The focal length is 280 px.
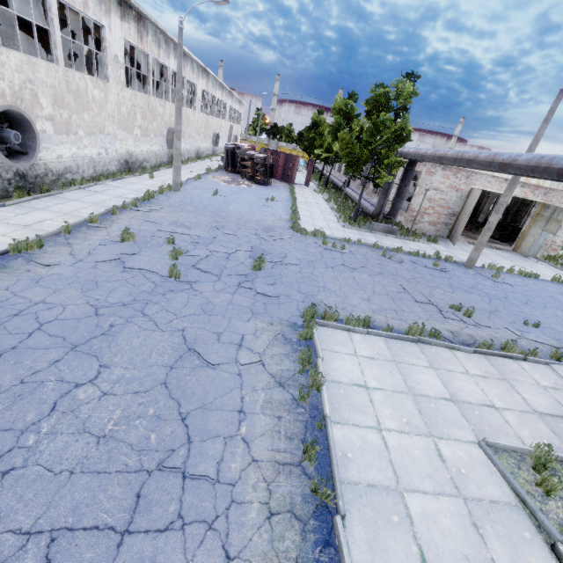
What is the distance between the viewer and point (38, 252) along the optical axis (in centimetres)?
846

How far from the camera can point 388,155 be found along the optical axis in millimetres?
18953

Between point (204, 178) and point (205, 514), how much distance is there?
25.7 meters

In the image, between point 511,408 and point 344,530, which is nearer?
point 344,530

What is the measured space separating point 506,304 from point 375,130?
11.8 metres

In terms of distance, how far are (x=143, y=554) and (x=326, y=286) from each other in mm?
8268

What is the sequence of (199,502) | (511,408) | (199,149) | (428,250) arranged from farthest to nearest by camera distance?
(199,149) → (428,250) → (511,408) → (199,502)

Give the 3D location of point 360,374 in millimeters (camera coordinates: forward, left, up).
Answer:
(6418, -1795, -2116)

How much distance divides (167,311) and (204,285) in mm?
1713

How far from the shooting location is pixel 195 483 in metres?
3.85

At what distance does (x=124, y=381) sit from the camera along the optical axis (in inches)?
199

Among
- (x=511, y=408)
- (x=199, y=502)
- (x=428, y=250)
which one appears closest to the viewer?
(x=199, y=502)

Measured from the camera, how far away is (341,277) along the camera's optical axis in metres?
11.2

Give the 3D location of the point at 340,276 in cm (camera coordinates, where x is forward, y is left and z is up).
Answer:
(1126, -237, 19)

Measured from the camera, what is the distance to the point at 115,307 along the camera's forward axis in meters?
6.86

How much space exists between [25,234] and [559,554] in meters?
14.4

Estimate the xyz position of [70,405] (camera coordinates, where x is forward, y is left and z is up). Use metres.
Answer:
(4.48, 3.35, -1.98)

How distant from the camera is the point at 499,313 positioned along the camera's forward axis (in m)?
11.0

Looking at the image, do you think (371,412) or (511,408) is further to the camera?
(511,408)

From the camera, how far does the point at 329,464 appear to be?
445 cm

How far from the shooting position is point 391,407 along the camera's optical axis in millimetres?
5715

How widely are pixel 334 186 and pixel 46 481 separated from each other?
37350 millimetres

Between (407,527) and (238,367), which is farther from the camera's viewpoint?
(238,367)
